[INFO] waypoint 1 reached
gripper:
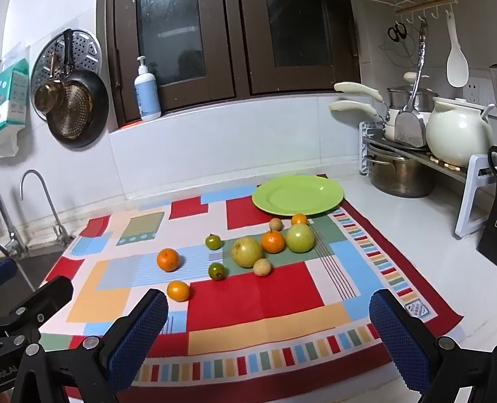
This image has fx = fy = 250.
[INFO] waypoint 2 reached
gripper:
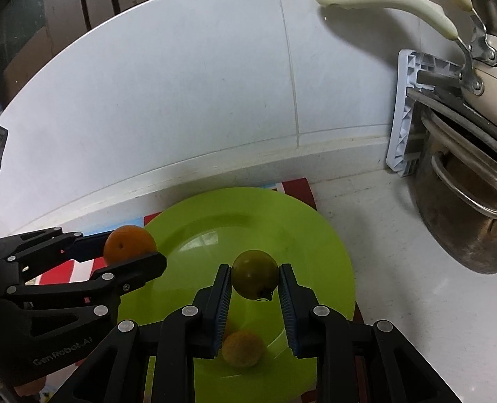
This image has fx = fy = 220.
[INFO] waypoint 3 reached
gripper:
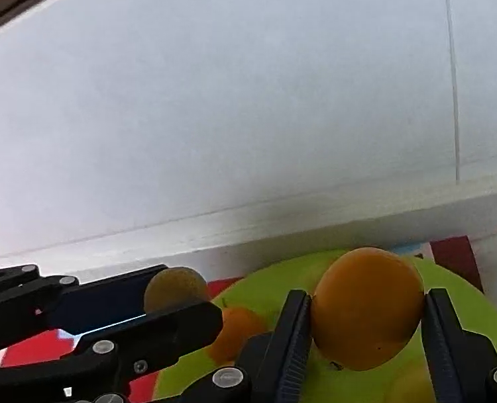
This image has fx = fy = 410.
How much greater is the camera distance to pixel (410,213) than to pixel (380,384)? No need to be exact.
The extra depth of pixel (410,213) over pixel (380,384) is 6 cm.
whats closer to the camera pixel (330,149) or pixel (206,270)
Of the two, pixel (330,149) and pixel (206,270), the one nearest the camera is pixel (330,149).
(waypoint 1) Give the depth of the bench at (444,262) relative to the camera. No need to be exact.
The distance between the lens and the bench at (444,262) is 30 cm.
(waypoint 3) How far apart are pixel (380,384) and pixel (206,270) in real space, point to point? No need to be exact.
Taking depth into account, pixel (380,384) and pixel (206,270) are 16 cm apart.
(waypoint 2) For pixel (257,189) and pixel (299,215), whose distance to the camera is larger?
Measured from the camera, the farther of pixel (257,189) and pixel (299,215) is pixel (257,189).
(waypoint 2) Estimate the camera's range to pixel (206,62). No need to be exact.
Measured from the camera, pixel (206,62) is 17 cm away.
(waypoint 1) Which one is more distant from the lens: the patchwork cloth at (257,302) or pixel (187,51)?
Between the patchwork cloth at (257,302) and pixel (187,51), the one lying at greater depth is pixel (187,51).
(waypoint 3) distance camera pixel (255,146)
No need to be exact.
Relative to the camera, pixel (255,146) sits at a depth of 27 cm.
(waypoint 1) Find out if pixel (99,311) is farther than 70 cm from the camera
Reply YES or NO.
NO
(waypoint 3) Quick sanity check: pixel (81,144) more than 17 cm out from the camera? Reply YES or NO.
YES
